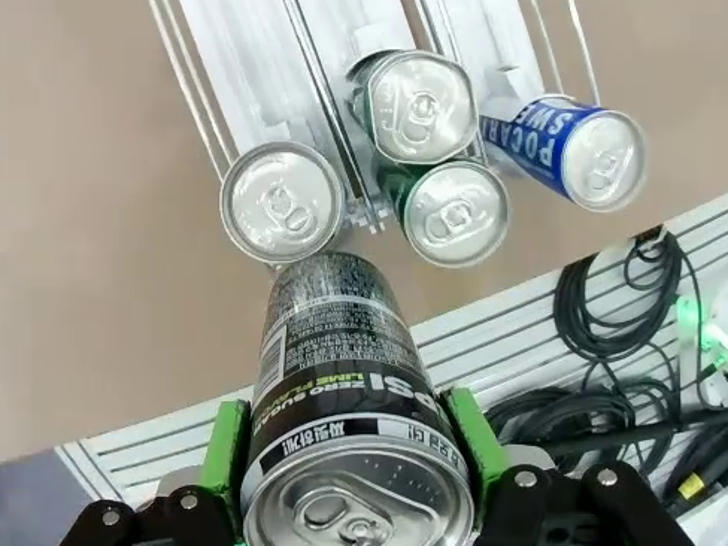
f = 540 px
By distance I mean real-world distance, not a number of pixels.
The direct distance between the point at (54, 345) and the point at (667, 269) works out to 66.4 cm.
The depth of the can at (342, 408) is 11.4 cm.
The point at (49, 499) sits 152.3 cm from the camera.
